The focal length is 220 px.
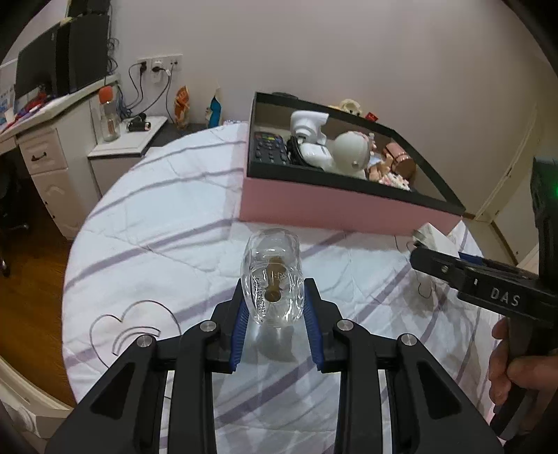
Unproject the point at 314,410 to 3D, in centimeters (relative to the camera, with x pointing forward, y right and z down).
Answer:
(9.3, 2.4, 10.8)

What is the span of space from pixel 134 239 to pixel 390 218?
23.3cm

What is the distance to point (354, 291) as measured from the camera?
15.8 centimetres

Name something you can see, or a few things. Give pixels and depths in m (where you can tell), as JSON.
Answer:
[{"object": "charger", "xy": [432, 238], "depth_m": 0.149}, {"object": "small clear glass bottle", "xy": [271, 276]}, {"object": "desk", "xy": [46, 140]}, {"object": "white striped bedspread", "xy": [158, 216], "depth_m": 0.164}]

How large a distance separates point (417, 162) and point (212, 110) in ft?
2.820

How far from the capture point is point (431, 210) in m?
0.191

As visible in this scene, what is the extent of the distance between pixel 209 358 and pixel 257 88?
113.8 centimetres

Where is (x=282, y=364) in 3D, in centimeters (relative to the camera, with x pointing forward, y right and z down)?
(11.1, 0.5, 8.1)

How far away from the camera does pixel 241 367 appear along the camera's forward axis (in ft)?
0.346

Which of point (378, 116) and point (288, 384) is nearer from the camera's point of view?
point (288, 384)

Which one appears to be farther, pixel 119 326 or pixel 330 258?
pixel 330 258

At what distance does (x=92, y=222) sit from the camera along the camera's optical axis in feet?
0.473

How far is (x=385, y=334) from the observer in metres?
0.135

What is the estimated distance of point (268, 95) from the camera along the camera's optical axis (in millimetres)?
301

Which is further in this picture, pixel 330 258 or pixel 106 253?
pixel 330 258

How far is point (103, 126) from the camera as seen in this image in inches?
25.52

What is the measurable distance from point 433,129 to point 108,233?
1.778 m

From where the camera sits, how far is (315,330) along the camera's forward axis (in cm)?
7.9
